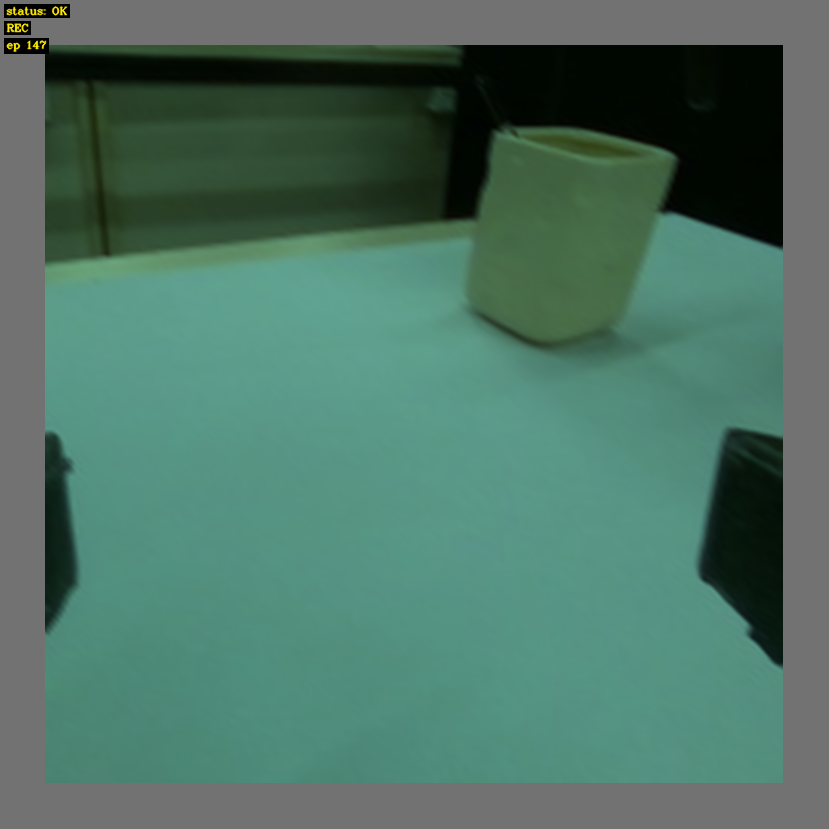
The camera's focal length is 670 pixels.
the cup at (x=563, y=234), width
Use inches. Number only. 3.9
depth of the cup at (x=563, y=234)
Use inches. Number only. 14.0
